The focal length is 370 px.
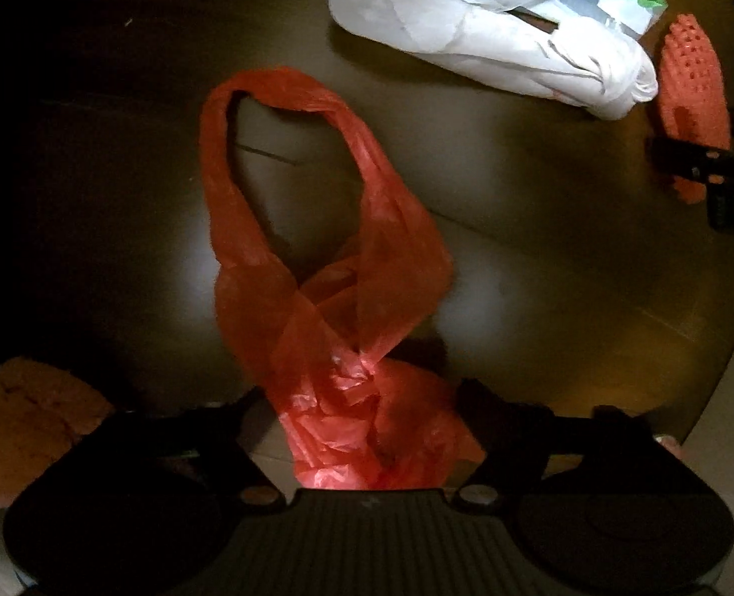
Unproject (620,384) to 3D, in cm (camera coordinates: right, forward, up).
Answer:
(16.4, 19.7, -5.6)

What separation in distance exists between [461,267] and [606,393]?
140mm

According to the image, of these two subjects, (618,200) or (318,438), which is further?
(618,200)

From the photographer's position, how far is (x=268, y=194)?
0.139 meters

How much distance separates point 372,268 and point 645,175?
16.0cm

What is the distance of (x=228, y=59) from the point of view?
11.6cm

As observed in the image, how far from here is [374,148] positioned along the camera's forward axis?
0.125m

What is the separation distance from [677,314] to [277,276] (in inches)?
9.69

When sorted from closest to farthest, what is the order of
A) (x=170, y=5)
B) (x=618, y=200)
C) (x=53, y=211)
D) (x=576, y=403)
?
(x=170, y=5)
(x=53, y=211)
(x=618, y=200)
(x=576, y=403)

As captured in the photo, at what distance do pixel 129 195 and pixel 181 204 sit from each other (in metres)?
0.026

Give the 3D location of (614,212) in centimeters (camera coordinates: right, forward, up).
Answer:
(12.6, 15.7, 4.3)

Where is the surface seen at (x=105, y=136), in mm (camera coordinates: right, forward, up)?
(-111, 119, 68)

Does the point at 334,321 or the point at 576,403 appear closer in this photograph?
the point at 334,321

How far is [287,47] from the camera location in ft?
0.387

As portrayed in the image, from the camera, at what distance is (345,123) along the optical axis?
0.124 metres

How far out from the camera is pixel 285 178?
5.42 inches

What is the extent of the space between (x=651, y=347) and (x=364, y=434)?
198 millimetres

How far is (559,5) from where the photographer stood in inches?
4.54

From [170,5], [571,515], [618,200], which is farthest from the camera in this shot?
[618,200]

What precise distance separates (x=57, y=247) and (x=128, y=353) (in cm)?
6.4

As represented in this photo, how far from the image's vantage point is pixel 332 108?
0.122 m

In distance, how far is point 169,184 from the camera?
0.130m

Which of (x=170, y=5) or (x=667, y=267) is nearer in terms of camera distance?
(x=170, y=5)
